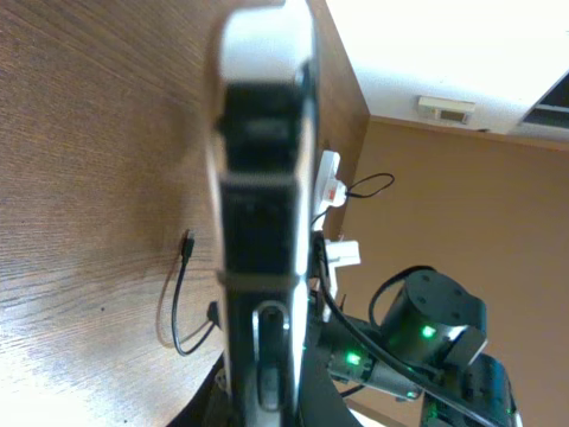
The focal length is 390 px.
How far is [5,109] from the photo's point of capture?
0.657ft

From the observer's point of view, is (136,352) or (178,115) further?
(136,352)

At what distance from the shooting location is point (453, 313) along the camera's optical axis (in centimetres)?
30.2

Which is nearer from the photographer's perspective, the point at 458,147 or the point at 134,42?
the point at 134,42

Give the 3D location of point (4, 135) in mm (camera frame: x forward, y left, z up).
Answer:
(203, 151, 42)

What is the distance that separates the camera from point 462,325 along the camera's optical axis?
0.29m

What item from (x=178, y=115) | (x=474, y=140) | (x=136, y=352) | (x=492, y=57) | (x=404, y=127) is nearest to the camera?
(x=178, y=115)

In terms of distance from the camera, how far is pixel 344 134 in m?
0.92

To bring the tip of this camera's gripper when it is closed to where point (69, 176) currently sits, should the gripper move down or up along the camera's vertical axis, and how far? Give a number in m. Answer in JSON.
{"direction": "up", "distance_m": 0.058}

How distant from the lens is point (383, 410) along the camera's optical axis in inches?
42.65

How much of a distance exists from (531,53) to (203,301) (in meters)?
0.63

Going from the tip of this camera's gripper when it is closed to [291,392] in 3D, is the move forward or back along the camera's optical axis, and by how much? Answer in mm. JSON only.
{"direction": "back", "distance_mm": 35}

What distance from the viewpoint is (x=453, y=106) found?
894 mm

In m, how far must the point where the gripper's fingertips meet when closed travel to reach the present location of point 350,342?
0.27

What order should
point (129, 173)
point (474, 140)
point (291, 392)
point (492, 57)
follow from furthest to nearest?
point (474, 140) > point (492, 57) > point (129, 173) > point (291, 392)

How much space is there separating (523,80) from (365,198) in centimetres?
51.6

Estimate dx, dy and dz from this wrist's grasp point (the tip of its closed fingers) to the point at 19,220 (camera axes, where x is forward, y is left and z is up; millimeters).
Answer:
(127, 153, 30)

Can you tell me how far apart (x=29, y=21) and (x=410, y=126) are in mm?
1056

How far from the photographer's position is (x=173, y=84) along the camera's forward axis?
0.32m

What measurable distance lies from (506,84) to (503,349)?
645mm

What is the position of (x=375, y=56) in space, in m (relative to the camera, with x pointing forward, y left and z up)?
(0.742, -0.174, 0.302)

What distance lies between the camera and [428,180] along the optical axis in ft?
3.55

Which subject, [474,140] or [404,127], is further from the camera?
[404,127]

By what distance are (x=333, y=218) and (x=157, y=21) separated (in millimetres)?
798

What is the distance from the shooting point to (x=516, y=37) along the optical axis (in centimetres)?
57.5

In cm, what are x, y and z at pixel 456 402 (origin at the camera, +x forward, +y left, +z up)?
(31.2, -13.9, -15.3)

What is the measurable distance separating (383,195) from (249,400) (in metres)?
1.10
